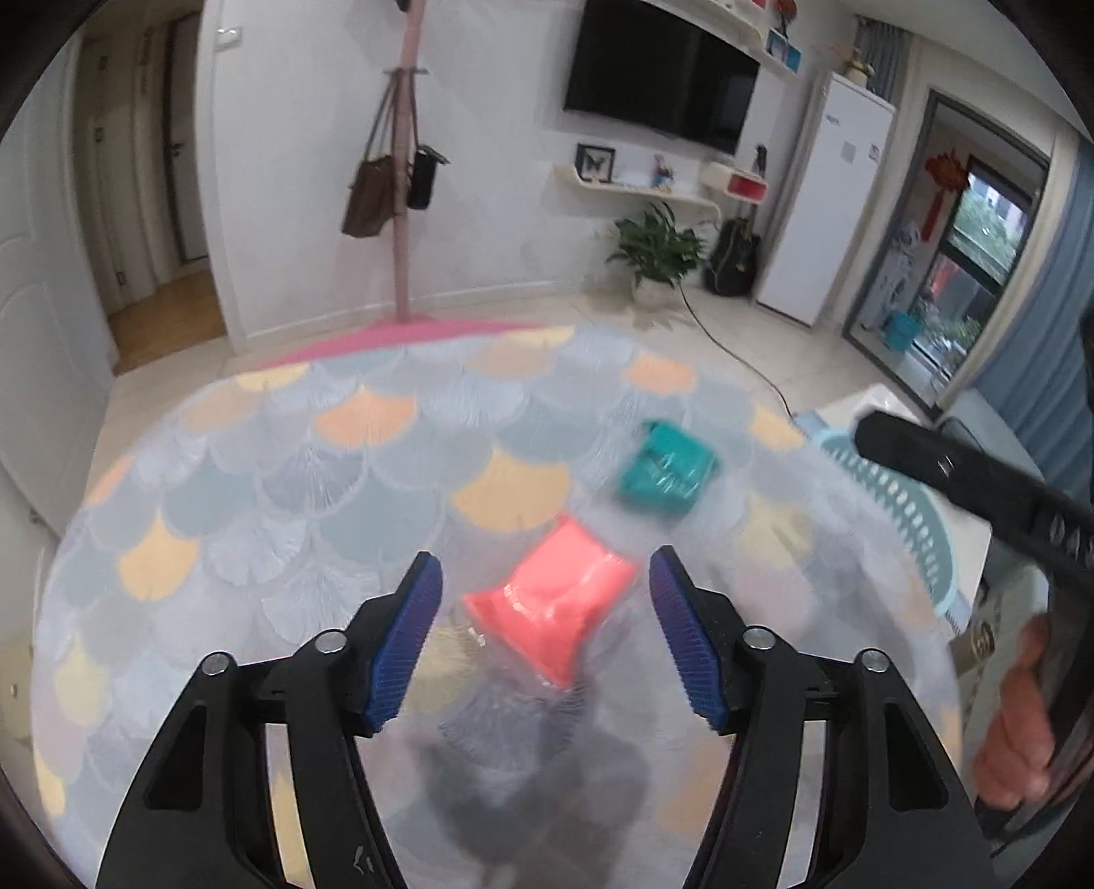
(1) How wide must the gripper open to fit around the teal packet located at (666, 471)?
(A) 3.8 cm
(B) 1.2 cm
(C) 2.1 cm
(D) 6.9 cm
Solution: A
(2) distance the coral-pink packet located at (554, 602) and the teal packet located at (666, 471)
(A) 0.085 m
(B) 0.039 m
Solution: A
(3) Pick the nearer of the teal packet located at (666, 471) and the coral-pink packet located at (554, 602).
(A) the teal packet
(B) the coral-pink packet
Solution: B
